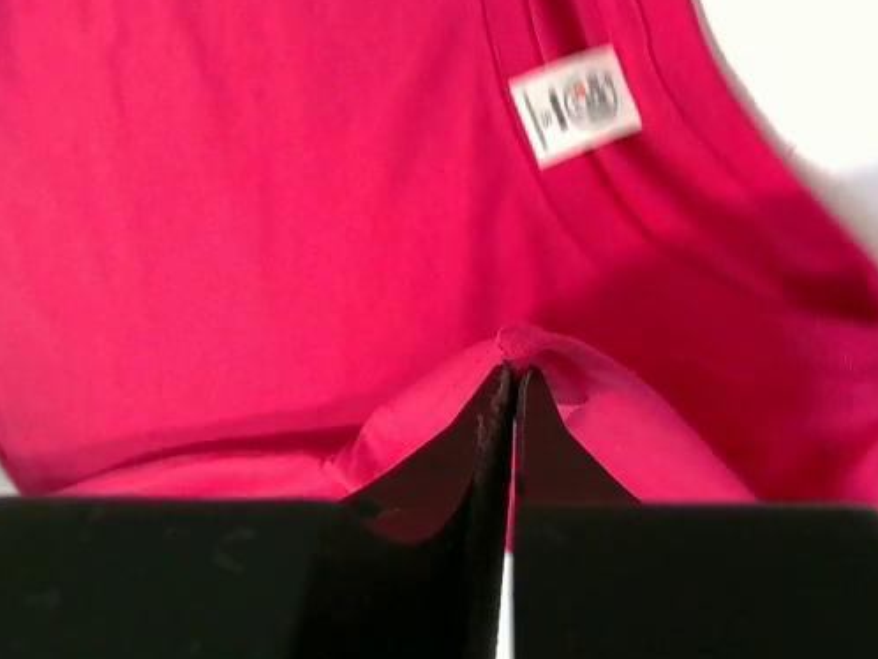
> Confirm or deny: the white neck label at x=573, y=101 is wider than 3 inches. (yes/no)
no
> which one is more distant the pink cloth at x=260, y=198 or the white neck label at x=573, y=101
the pink cloth
